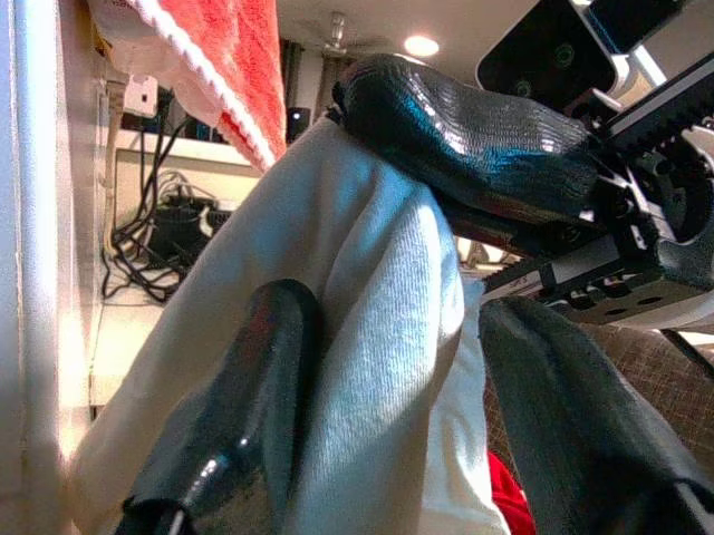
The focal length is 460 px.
(1) Find the distance between the point at 457,190 and the camera.
Solution: 10.1 centimeters
(2) Depth of the point at 253,261 from the viewer?
Solution: 10.9 centimeters
(3) Find the depth of the point at 591,196.
Solution: 11.4 centimeters
(4) I'm trying to figure out if the point at 347,465 or the point at 215,261 is closer to the camera. Which?
Solution: the point at 347,465
(5) What's the camera's distance to the point at 686,245?
Solution: 11.7 centimeters
